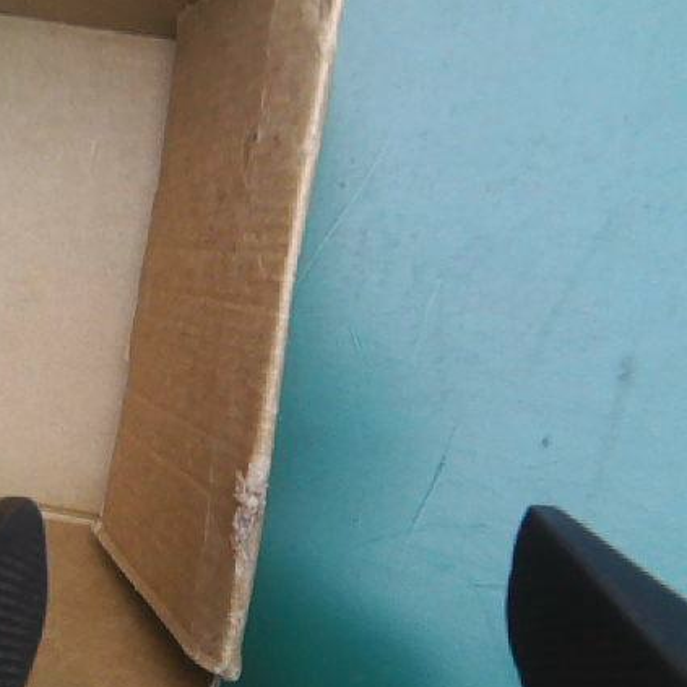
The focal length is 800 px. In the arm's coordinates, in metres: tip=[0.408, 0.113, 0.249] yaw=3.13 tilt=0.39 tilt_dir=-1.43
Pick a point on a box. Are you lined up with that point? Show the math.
Box: at (31, 205)
Spot straight below the gripper: (299, 450)
Gap right in the picture ≈ -0.096 m
Gap up in the picture ≈ 0.085 m
Picture right, in the arm's axes = (cos(yaw), sin(yaw)) = (cos(3.13), sin(3.13)) = (-1.000, 0.012)
Picture up, in the arm's axes = (-sin(yaw), cos(yaw)) = (-0.012, -1.000)
Move = gap right × picture right + gap up × picture up = -0.096 × (-1.000, 0.012) + 0.085 × (-0.012, -1.000) = (0.095, -0.086) m
New position = tip + move = (0.408, 0.113) + (0.095, -0.086) = (0.503, 0.027) m
Length of the move = √(0.095² + (-0.086)²) = 0.128 m
Lined up (within 0.02 m)? 0.128 ≥ 0.02, so no
